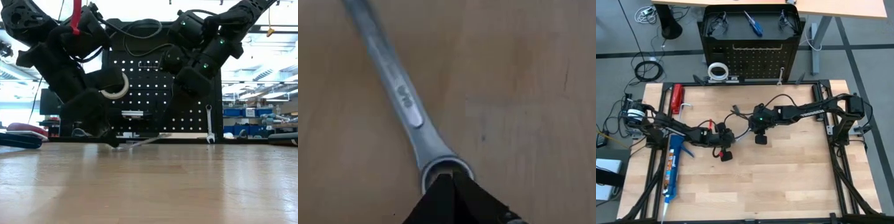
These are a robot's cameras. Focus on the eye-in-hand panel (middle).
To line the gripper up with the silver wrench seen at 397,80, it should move 2 cm left and 3 cm up.
